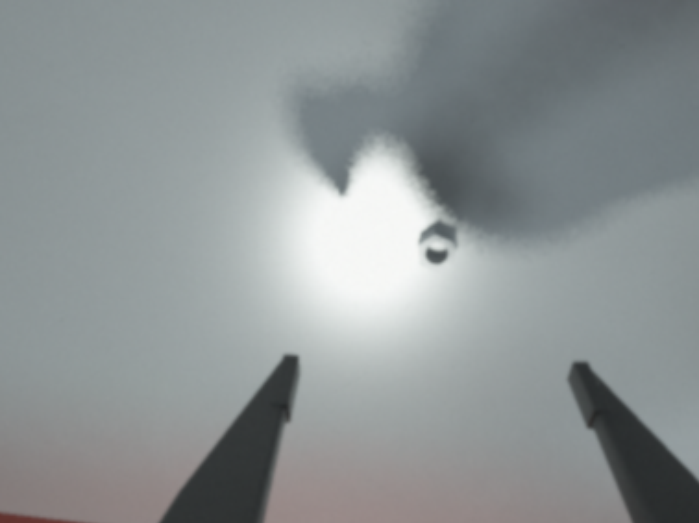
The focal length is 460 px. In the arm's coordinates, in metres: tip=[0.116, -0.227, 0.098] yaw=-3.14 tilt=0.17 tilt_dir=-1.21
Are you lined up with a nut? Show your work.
Nut: pixel (431, 259)
Where the gripper would land: (429, 265)
Error right in the picture: about 0.000 m
Error up in the picture: about 0.004 m
Picture right, in the arm's axes = (cos(yaw), sin(yaw)) = (cos(-3.14), sin(-3.14)) = (-1.000, -0.002)
Picture up, in the arm's axes = (-sin(yaw), cos(yaw)) = (0.002, -1.000)
Move = error right * picture right + error up * picture up = 0.000 * (-1.000, -0.002) + 0.004 * (0.002, -1.000) = (0.000, -0.004) m
Goal = tip + move = (0.116, -0.227) + (0.000, -0.004) = (0.116, -0.231) m
Length of the move = sqrt(0.000^2 + (-0.004)^2) = 0.004 m
Lined up (within 0.02 m)? 0.004 < 0.02, so yes
